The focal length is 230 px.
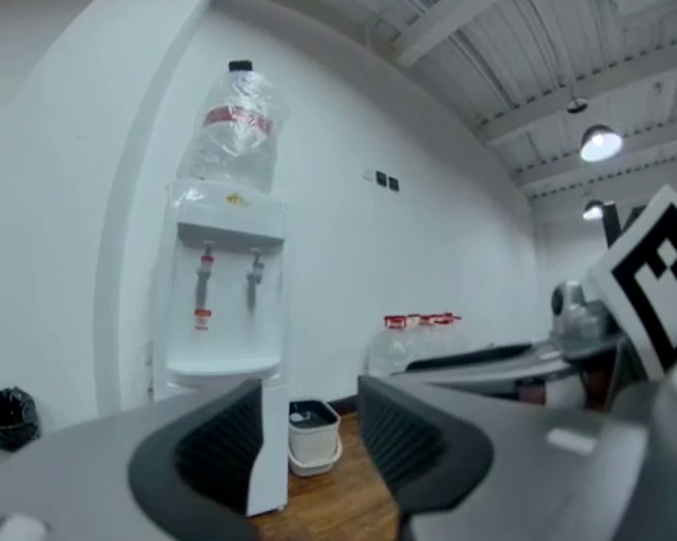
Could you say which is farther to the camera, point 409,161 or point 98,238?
point 409,161

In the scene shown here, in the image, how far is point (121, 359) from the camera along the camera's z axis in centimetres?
51.0

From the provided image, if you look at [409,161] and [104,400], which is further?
[409,161]

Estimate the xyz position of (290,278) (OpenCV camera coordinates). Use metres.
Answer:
(-0.110, 0.018, 0.513)

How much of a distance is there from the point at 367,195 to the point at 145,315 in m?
1.222

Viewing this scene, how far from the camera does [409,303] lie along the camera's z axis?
1.398 metres

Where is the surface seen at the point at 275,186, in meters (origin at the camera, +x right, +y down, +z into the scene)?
(-0.272, -0.378, 0.935)

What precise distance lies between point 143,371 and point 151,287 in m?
0.300

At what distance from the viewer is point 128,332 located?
0.540 m

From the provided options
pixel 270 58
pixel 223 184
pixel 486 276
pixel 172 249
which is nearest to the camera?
pixel 172 249

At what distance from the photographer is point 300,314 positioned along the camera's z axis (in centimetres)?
94.5

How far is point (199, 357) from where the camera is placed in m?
0.385

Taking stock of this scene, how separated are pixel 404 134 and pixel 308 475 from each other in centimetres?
209.3

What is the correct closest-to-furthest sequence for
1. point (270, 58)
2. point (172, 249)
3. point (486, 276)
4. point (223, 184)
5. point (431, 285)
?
point (172, 249), point (223, 184), point (270, 58), point (431, 285), point (486, 276)

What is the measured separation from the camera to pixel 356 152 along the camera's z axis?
1.275m

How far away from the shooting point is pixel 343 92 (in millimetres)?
1287

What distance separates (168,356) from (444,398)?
1.464 feet

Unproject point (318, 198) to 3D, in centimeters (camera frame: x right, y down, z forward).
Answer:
(-8.9, -35.4, 107.2)

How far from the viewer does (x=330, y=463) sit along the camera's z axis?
587 millimetres

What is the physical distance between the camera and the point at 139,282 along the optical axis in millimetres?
579

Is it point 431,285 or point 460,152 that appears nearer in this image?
point 431,285

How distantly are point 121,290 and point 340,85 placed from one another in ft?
5.568

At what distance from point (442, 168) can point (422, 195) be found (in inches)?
21.87
